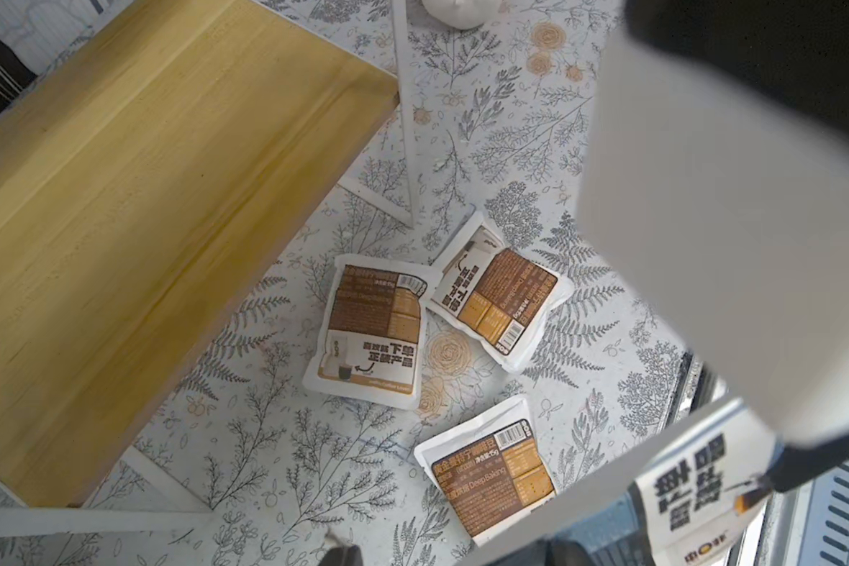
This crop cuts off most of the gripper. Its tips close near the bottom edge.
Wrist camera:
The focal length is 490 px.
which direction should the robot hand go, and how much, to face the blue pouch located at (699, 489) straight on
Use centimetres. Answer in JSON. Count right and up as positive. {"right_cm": 5.4, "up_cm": 0.5}
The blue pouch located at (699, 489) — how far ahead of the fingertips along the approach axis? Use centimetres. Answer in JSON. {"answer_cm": 1.2}
